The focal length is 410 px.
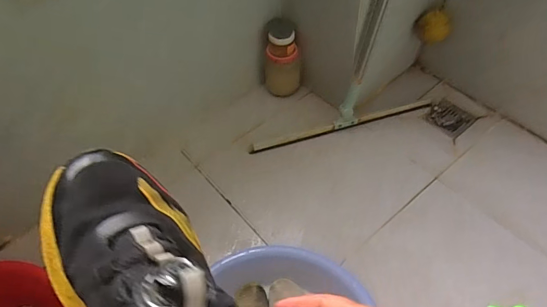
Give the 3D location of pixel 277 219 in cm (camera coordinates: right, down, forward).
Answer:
(0.8, 14.3, 88.4)

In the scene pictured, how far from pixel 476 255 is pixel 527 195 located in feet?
0.716

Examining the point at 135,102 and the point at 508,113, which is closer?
the point at 135,102

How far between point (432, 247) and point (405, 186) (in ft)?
0.493

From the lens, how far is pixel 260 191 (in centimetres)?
93.4

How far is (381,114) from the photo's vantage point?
105.1 centimetres

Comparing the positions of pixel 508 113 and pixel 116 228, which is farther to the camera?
pixel 508 113

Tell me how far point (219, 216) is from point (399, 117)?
525mm

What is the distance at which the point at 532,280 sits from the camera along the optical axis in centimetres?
80.3

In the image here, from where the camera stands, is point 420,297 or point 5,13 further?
point 420,297

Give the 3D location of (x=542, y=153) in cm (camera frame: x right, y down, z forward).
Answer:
(62.3, 0.1, 94.5)

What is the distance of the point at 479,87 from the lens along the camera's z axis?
3.590ft

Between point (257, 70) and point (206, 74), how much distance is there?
156mm

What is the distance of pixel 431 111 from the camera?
1069 mm

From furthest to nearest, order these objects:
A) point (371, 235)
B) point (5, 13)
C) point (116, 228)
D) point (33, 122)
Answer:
point (371, 235) → point (33, 122) → point (5, 13) → point (116, 228)

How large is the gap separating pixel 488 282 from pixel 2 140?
38.48 inches

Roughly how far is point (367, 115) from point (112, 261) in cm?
87.8

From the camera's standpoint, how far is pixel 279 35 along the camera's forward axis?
1.018 meters

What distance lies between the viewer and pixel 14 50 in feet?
2.105

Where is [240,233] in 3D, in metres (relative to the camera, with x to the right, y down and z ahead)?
(-0.069, 0.170, 0.866)

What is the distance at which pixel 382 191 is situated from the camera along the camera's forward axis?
2.980ft

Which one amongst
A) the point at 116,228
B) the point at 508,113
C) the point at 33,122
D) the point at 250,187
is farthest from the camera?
the point at 508,113

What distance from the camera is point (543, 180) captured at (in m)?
0.919
